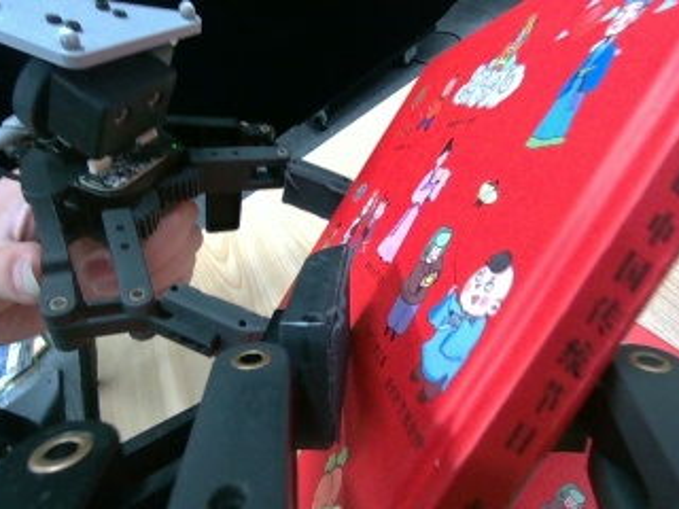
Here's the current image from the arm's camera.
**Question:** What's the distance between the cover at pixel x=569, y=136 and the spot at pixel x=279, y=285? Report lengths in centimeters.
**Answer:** 29.2

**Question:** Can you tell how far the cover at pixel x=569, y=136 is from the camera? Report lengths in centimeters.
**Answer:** 6.6

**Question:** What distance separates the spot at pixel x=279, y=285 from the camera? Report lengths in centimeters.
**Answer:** 34.4

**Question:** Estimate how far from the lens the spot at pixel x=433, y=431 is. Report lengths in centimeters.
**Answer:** 5.9

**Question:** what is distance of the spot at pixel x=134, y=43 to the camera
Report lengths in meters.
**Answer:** 0.179

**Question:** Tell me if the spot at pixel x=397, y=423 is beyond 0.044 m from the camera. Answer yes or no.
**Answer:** yes

